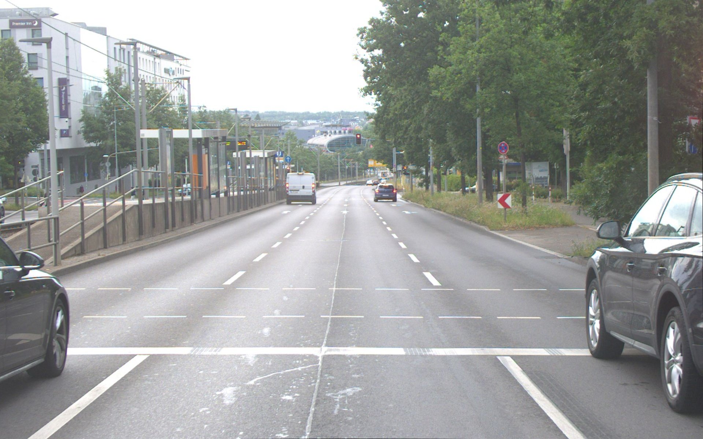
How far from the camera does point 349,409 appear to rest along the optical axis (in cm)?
879

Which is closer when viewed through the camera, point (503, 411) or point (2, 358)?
point (2, 358)

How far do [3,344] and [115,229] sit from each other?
2035 centimetres

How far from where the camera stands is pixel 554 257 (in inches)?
1086

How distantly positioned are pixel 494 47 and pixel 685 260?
36548 mm

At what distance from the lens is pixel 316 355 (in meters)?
11.6

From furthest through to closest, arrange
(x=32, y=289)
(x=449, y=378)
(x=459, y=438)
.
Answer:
(x=449, y=378) → (x=32, y=289) → (x=459, y=438)

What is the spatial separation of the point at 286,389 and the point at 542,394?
6.39 feet

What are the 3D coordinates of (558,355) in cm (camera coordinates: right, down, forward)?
(196, 130, 1169)

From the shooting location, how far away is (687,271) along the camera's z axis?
7991 mm

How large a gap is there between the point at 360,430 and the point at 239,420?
0.88m

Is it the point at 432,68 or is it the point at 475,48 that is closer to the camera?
the point at 475,48

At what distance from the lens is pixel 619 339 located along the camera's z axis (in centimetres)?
1087

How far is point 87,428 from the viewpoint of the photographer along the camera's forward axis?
26.2ft

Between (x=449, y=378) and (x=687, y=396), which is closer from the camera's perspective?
(x=687, y=396)

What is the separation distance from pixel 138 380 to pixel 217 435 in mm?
2184

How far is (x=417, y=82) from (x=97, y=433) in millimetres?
50653

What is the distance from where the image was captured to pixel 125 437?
778 cm

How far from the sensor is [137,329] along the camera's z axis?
45.0 ft

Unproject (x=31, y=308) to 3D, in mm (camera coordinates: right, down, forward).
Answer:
(-2194, 640, 8670)

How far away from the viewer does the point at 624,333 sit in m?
10.5

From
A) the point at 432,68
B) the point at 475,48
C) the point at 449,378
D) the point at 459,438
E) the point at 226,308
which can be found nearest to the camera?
the point at 459,438

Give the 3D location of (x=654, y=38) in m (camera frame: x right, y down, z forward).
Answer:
(5.07, -2.91, 20.82)
